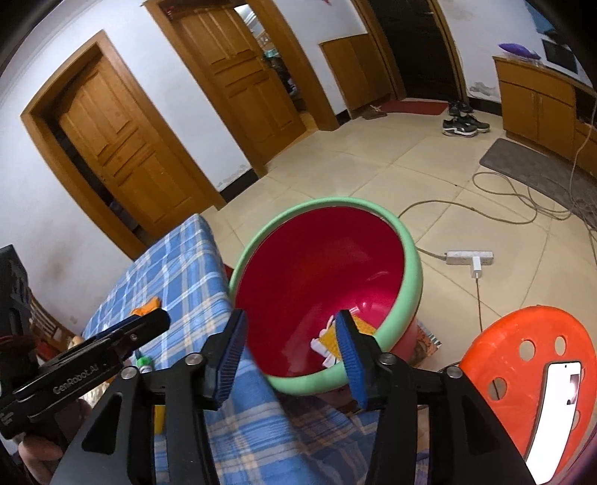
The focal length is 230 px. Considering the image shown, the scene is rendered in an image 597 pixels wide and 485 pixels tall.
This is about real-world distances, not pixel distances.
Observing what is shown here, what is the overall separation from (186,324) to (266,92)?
93.31 inches

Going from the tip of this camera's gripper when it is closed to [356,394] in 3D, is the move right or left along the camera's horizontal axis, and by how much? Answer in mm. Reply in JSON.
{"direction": "right", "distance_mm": 22}

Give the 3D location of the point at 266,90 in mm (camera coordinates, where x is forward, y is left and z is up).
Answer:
(1880, 266, 1650)

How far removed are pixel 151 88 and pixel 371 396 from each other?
1982 mm

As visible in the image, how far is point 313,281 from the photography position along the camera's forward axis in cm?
40.5

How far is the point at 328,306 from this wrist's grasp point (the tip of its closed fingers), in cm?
33.3

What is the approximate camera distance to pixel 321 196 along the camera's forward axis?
1.34 metres

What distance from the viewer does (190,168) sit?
64.99 inches

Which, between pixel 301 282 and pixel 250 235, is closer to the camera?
pixel 301 282

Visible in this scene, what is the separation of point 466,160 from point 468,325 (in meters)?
0.98

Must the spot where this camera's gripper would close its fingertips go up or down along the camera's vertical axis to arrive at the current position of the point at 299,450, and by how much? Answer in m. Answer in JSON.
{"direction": "down", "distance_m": 0.105}

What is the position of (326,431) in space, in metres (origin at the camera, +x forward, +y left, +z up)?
(0.191, -0.035, -0.187)

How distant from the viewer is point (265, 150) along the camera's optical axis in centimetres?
209.4

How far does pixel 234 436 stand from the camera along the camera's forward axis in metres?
0.14

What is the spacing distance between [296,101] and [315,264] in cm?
307.8

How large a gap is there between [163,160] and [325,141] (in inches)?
56.95

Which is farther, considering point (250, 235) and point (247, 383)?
point (250, 235)

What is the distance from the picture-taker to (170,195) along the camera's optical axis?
1872 millimetres

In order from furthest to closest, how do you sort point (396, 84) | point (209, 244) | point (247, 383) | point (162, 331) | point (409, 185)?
point (396, 84)
point (409, 185)
point (209, 244)
point (247, 383)
point (162, 331)

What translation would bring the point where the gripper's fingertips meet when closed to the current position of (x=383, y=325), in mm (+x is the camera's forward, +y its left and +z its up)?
(31, -67, -17)

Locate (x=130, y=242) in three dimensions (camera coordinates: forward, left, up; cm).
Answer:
(168.4, 145.3, 11.2)

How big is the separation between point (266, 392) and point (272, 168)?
2.03 metres

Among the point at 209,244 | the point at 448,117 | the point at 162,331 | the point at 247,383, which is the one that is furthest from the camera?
the point at 448,117

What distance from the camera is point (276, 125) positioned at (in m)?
2.09

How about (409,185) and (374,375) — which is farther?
(409,185)

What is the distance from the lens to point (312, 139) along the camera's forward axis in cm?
207.5

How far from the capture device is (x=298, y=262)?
1.223 ft
